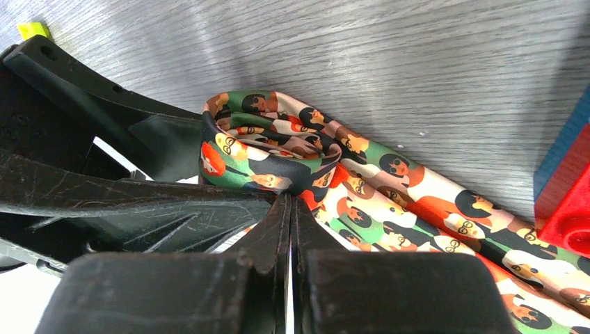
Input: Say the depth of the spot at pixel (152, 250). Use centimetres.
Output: around 14 cm
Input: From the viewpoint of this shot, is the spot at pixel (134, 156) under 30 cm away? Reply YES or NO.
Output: YES
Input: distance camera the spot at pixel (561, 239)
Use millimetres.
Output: around 85 mm
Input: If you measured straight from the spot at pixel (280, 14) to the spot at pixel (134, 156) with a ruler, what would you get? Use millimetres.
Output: around 111 mm
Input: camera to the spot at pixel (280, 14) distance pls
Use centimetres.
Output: around 14 cm
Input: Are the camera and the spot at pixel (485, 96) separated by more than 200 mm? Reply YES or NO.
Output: NO
